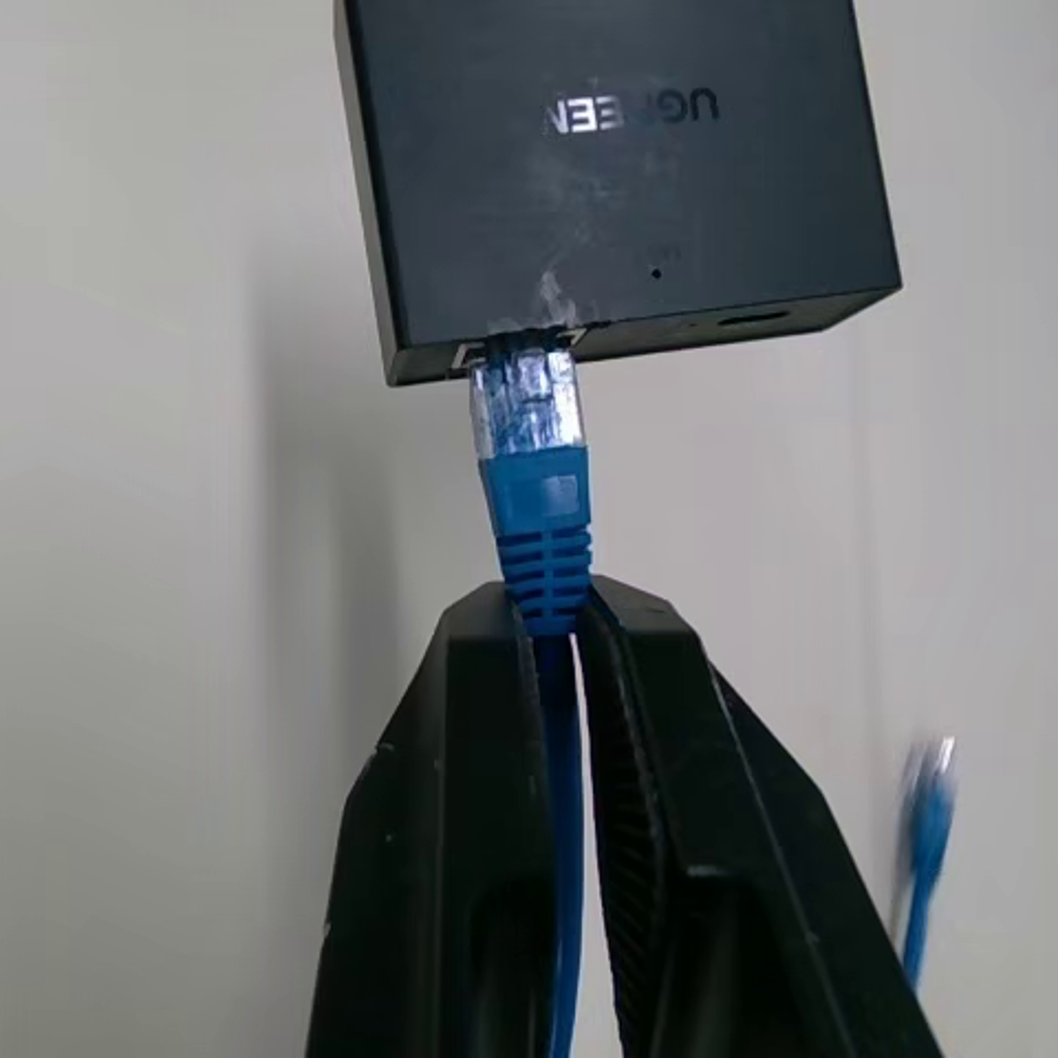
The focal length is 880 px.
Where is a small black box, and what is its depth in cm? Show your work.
Location: (629, 177)
Opposite edges: (362, 194), (871, 127)
Apparent span = sqrt((871 - 362)**2 + (194 - 127)**2) = 513 px
Physical span ~ 5.7 cm
Distance from the camera = focal length * physical span / apparent span = 880 * 5.7 / 513 = 9.8 cm
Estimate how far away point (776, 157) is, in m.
0.094
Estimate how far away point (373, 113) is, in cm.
8.7
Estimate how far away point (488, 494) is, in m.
0.093
